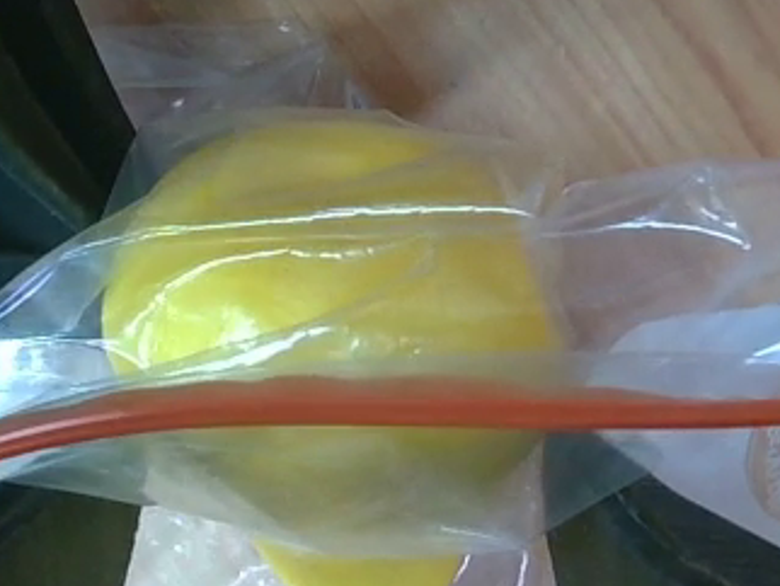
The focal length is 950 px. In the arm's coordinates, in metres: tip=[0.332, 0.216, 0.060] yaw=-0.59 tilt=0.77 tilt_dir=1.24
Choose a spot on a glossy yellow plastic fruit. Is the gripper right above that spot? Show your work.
Glossy yellow plastic fruit: pixel (311, 243)
Where the gripper would land: (342, 439)
Offset right in the image ≈ 0.002 m
Offset up in the image ≈ 0.033 m
Image right, in the arm's axes = (cos(yaw), sin(yaw)) = (cos(-0.59), sin(-0.59)) = (0.831, -0.556)
Image up, in the arm's axes = (-sin(yaw), cos(yaw)) = (0.556, 0.831)
Move = offset right × image right + offset up × image up = 0.002 × (0.831, -0.556) + 0.033 × (0.556, 0.831) = (0.020, 0.026) m
Target = tip + move = (0.332, 0.216) + (0.020, 0.026) = (0.352, 0.242) m
Length of the move = √(0.020² + 0.026²) = 0.033 m
Lined up (within 0.02 m)? 0.033 ≥ 0.02, so no
